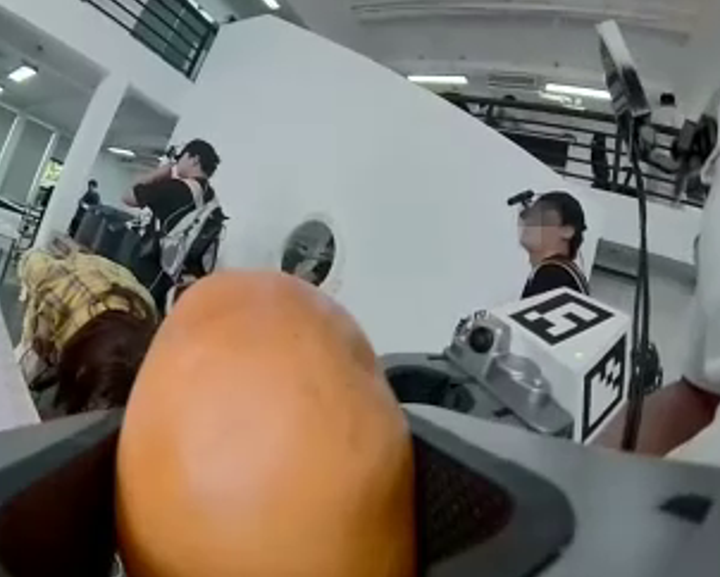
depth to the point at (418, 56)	628.9 centimeters
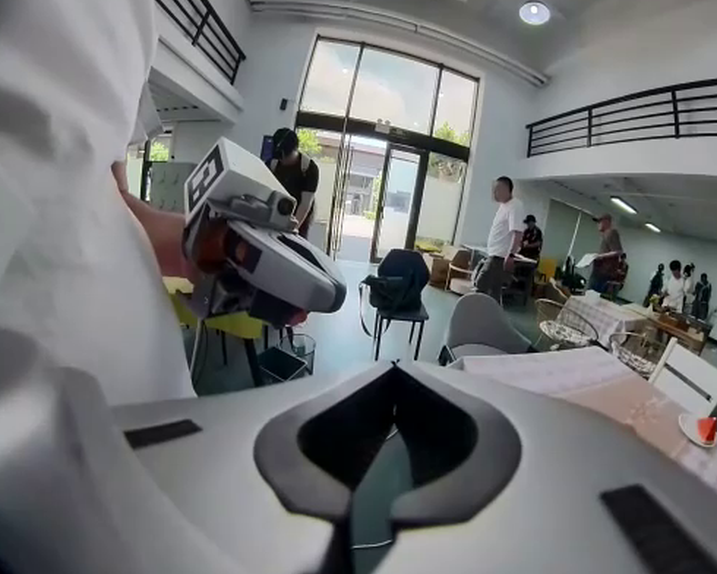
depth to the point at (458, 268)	335.0 centimeters
